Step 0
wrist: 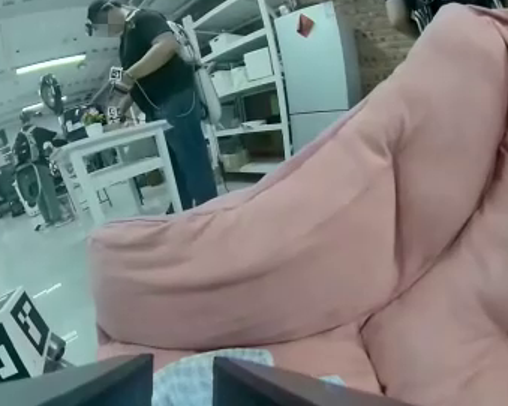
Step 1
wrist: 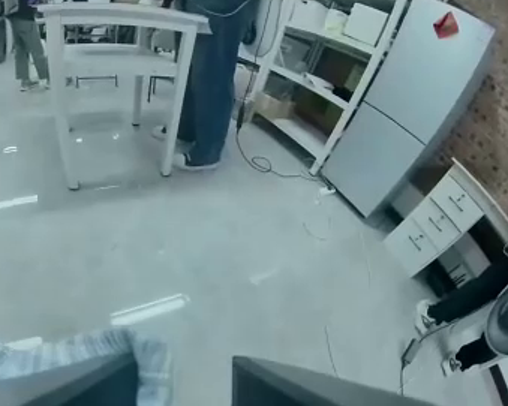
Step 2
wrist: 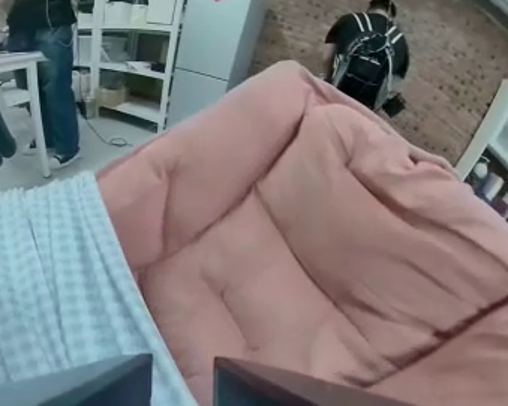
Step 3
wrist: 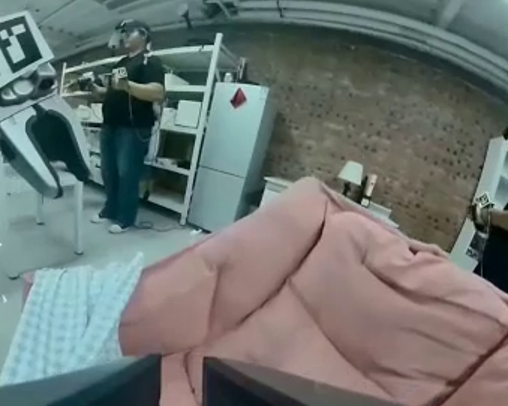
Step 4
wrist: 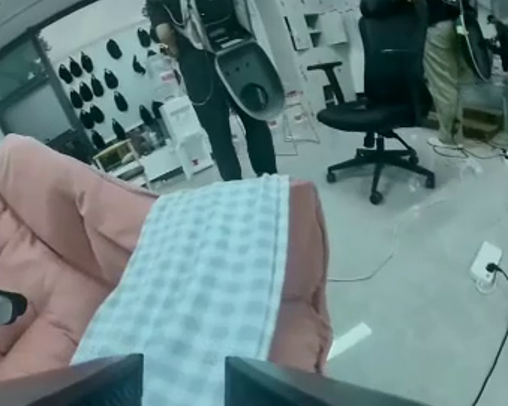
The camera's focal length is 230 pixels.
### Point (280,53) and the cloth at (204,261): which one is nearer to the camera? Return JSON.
{"result": "cloth at (204,261)"}

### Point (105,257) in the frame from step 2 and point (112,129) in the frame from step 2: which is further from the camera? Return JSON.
{"result": "point (112,129) in the frame from step 2"}

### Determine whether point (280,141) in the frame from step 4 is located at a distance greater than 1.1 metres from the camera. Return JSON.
{"result": true}

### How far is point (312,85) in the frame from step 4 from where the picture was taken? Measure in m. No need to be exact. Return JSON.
{"result_m": 2.9}

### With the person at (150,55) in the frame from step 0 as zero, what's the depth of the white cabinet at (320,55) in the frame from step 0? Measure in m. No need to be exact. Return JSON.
{"result_m": 0.7}

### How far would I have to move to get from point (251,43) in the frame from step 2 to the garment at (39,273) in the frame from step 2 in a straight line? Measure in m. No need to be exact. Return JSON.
{"result_m": 2.4}

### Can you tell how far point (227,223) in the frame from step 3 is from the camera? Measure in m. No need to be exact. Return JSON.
{"result_m": 2.3}

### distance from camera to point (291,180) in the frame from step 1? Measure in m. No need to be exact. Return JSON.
{"result_m": 1.7}

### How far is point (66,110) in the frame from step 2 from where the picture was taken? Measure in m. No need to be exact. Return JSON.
{"result_m": 1.1}

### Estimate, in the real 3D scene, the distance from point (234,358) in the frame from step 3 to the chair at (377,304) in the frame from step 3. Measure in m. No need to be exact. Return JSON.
{"result_m": 0.3}

